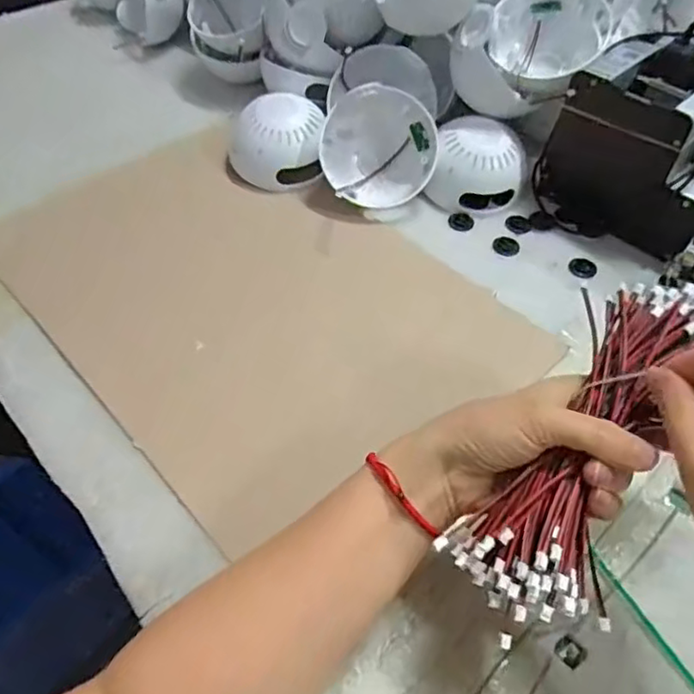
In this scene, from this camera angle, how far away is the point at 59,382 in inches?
19.17

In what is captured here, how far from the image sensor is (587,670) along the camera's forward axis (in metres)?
0.38

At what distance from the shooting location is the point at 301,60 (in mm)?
645

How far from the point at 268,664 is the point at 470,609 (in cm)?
14.1

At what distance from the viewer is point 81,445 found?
46.5 centimetres

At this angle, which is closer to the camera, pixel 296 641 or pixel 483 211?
pixel 296 641

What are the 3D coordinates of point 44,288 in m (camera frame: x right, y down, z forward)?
(-0.264, -0.051, 0.536)

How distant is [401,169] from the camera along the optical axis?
640mm

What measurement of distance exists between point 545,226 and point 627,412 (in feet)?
1.09

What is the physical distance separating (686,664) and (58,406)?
0.47 m

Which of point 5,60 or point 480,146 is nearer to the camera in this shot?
point 480,146

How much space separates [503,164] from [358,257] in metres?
0.17

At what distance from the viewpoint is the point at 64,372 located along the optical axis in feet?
1.61

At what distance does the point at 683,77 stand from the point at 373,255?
1.165 ft

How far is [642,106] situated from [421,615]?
450mm

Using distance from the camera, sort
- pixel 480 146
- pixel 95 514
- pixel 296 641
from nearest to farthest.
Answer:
1. pixel 296 641
2. pixel 95 514
3. pixel 480 146

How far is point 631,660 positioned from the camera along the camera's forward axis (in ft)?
1.25

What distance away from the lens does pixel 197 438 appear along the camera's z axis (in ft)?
1.55

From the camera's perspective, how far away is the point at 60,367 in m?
0.49

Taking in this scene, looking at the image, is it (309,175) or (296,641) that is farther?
(309,175)

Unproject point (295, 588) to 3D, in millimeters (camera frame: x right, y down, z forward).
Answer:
(-28, 131, 333)

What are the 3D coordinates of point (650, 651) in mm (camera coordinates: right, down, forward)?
(189, 190, 384)

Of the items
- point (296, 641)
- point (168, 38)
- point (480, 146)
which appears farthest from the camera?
point (168, 38)
